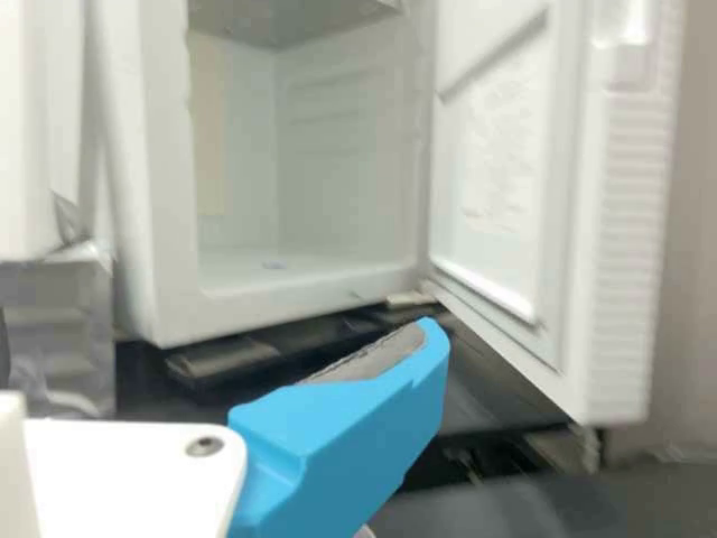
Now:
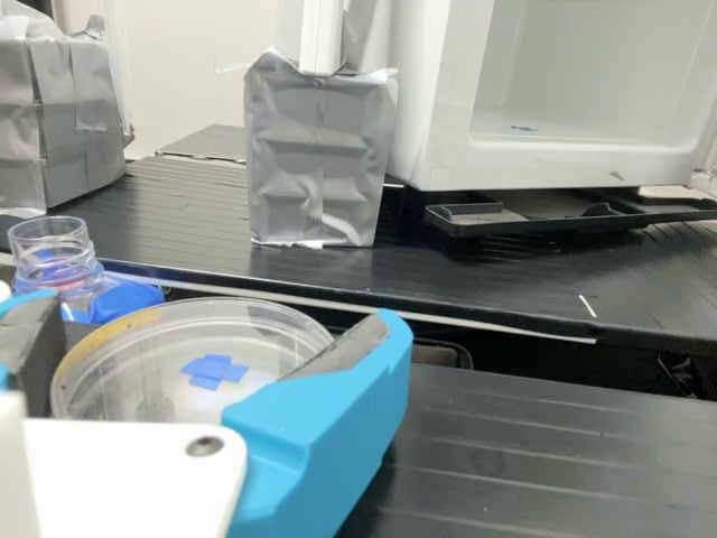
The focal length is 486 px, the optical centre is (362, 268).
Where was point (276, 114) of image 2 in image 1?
out of view
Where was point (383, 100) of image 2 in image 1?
[96, 273]
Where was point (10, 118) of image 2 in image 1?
out of view
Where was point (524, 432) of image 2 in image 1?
out of view
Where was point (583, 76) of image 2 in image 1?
[328, 214]
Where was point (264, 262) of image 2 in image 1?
out of view
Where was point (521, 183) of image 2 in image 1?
[267, 318]
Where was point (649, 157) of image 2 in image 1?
[379, 276]
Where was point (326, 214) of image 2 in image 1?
[53, 391]
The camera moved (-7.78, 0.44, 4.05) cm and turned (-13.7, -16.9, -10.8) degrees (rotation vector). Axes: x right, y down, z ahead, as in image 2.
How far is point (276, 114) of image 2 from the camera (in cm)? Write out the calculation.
In image 1: out of view, so can't triangulate
Depth ≈ 30.7 cm
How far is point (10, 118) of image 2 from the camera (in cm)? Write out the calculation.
In image 1: out of view, so can't triangulate
Depth ≈ 33.9 cm
